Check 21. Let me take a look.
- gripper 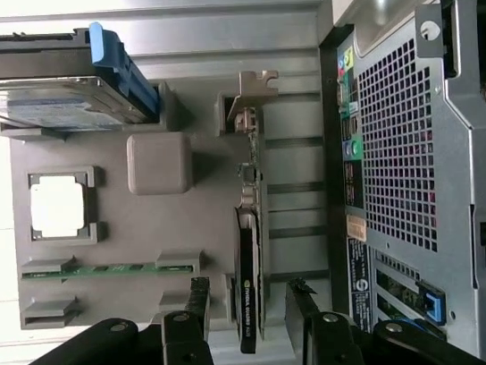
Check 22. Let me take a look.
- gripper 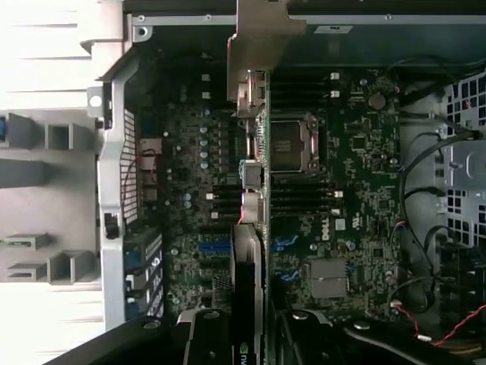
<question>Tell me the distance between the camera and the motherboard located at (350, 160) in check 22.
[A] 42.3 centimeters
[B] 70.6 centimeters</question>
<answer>A</answer>
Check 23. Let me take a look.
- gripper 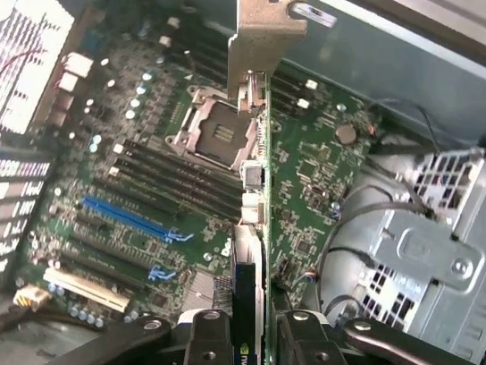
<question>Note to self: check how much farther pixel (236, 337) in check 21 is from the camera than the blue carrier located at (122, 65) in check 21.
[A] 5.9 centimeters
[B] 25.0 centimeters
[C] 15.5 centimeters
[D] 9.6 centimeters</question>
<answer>C</answer>
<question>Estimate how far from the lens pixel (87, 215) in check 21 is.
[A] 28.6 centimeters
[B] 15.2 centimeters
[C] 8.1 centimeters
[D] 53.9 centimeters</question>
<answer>A</answer>
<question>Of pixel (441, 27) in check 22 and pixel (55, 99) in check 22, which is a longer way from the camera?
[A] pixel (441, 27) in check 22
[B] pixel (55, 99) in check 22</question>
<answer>B</answer>
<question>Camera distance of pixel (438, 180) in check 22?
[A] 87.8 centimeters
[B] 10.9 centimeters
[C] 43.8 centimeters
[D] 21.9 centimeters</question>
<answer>C</answer>
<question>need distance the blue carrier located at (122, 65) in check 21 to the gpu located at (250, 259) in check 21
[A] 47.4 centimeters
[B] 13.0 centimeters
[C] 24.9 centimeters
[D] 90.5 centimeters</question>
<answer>B</answer>
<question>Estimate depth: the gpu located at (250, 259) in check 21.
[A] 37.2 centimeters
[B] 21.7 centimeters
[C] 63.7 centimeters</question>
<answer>B</answer>
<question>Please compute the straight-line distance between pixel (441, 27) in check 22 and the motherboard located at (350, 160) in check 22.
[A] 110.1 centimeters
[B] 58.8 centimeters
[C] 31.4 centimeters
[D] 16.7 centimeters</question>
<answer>D</answer>
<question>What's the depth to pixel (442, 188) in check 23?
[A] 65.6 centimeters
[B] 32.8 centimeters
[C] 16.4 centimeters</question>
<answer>B</answer>
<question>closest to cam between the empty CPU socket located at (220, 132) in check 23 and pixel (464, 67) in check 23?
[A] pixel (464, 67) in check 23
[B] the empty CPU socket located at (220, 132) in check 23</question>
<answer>A</answer>
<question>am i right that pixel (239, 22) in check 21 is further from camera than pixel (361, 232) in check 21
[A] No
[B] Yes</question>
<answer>B</answer>
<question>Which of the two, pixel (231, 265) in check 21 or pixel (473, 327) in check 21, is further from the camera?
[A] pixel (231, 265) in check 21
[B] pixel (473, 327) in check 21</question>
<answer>A</answer>
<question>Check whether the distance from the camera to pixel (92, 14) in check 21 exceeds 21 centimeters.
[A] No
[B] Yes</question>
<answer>B</answer>
